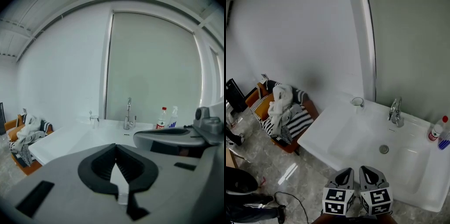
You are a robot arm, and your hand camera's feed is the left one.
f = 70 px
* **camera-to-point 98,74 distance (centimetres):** 53.7
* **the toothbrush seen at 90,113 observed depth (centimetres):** 61.8
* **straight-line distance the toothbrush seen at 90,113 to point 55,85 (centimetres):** 58.7
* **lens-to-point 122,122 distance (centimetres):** 58.3
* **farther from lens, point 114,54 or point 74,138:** point 114,54
